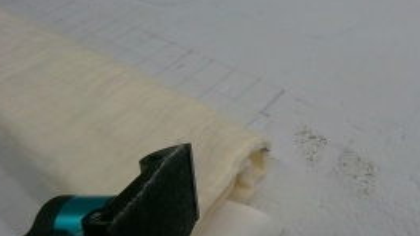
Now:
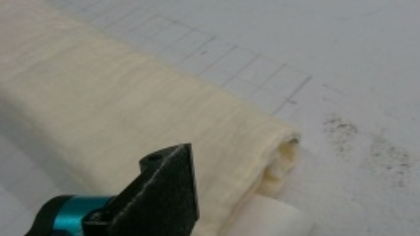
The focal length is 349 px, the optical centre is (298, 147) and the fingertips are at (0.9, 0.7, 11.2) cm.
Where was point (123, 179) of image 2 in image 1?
[100, 186]
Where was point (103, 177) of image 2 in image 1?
[78, 185]
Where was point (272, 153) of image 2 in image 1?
[243, 161]
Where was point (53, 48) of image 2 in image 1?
[29, 58]
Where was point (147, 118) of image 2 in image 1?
[123, 128]
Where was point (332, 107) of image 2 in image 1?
[304, 120]
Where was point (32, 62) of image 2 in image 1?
[8, 74]
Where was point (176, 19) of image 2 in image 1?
[154, 33]
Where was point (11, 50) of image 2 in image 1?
out of view
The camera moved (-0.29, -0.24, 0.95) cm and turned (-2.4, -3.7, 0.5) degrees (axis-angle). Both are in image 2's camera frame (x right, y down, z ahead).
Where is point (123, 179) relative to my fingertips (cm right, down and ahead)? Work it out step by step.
In image 1: (100, 186)
Lens distortion: small
Without the rotation = (100, 186) rotated by (2.4, 3.7, -0.5) degrees = (130, 172)
Parallax in x = 130 − 123 = 7 px, too small to triangulate
Depth ≈ 14.1 cm
Right of the camera = (x − centre x) × depth ÷ focal length = (123 − 298) × 14.1 ÷ 349 = -7.1 cm
Down from the camera = (y − centre y) × depth ÷ focal length = (179 − 147) × 14.1 ÷ 349 = 1.3 cm
Offset = (right, down, depth) − fingertips = (-7.1, 1.3, 14.1) − (0.9, 0.7, 11.2) = (-8.0, 0.6, 2.9) cm
Between the fingers? no
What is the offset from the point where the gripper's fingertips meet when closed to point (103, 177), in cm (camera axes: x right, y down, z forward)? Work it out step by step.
In image 1: (78, 185)
Lens distortion: small
Without the rotation = (78, 185) rotated by (2.4, 3.7, -0.5) degrees = (109, 171)
Parallax in x = 109 − 103 = 6 px, too small to triangulate
Depth ≈ 14.1 cm
Right of the camera = (x − centre x) × depth ÷ focal length = (103 − 298) × 14.1 ÷ 349 = -7.9 cm
Down from the camera = (y − centre y) × depth ÷ focal length = (177 − 147) × 14.1 ÷ 349 = 1.2 cm
Offset = (right, down, depth) − fingertips = (-7.9, 1.2, 14.1) − (0.9, 0.7, 11.2) = (-8.8, 0.5, 2.9) cm
Between the fingers? no
